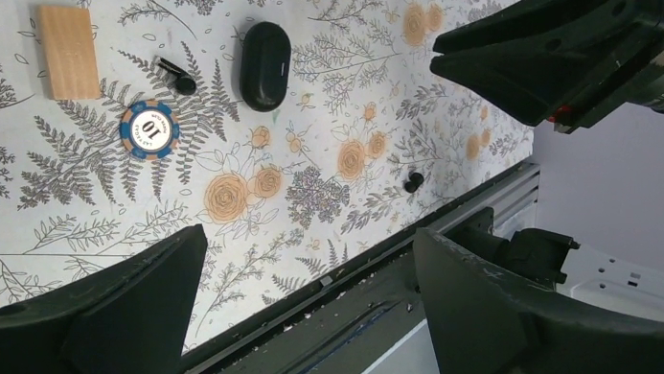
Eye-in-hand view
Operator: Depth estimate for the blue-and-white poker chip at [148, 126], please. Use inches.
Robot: 10.8in
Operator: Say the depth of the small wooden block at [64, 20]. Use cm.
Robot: 22.5cm
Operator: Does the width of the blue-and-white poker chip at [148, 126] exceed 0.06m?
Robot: no
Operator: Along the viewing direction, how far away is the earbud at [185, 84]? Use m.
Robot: 0.276m
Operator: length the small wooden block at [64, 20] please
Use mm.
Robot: 50mm
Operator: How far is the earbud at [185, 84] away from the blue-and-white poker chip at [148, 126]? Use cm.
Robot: 3.7cm
